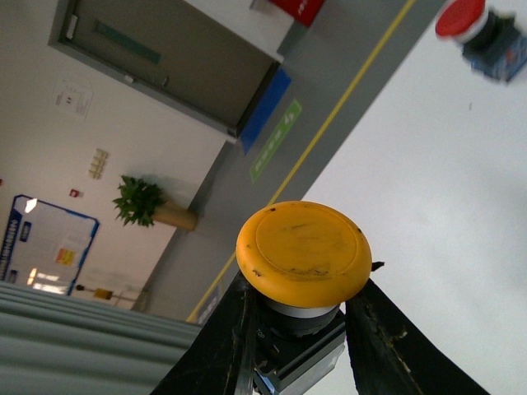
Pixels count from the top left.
the white table-the yellow button closer to camera ... yellow button
